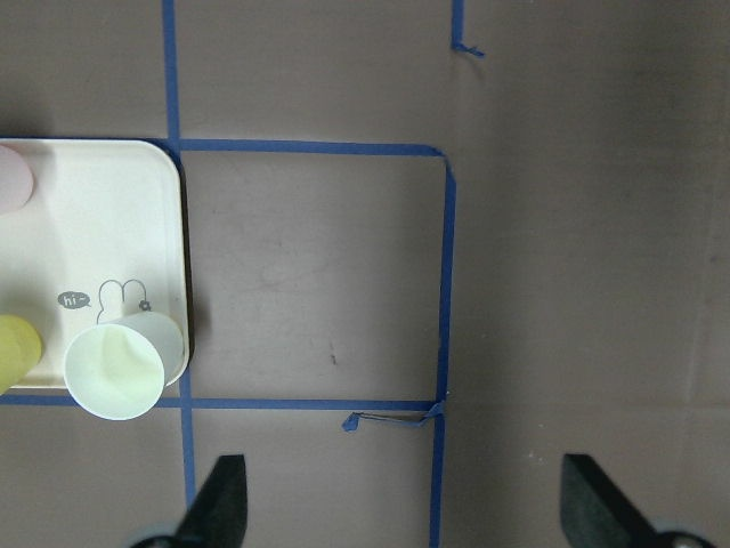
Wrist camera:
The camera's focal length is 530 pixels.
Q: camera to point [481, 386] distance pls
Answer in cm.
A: 49.9 centimeters.
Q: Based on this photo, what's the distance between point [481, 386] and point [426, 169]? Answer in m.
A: 0.209 meters.
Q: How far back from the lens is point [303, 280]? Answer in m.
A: 0.477 meters.
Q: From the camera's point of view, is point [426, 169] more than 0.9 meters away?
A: Nope.
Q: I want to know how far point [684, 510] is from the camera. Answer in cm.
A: 52.9 centimeters.
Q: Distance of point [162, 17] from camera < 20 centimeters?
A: Nope.
